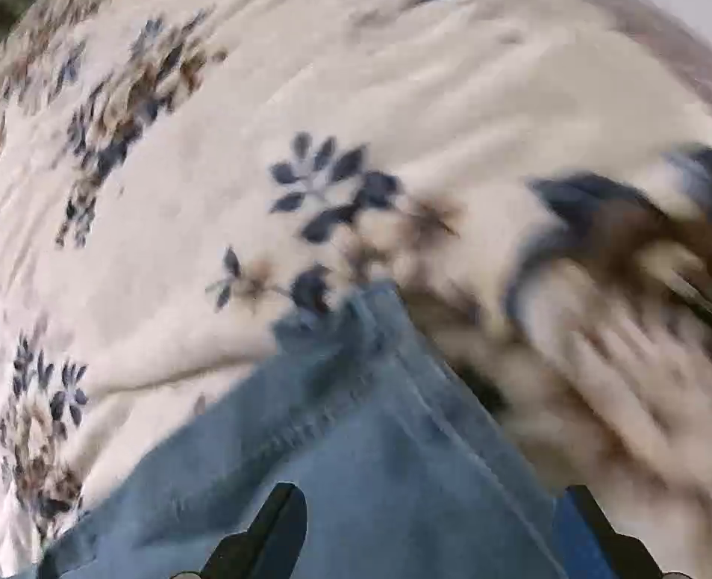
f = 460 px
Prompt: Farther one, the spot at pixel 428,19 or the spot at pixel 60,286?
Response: The spot at pixel 60,286

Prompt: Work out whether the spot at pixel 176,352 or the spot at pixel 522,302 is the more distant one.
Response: The spot at pixel 176,352

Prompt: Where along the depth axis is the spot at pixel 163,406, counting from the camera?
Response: 10.0in

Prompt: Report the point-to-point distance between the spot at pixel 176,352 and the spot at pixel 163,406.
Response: 1.3in

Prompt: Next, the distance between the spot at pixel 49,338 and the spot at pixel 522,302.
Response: 14.3in

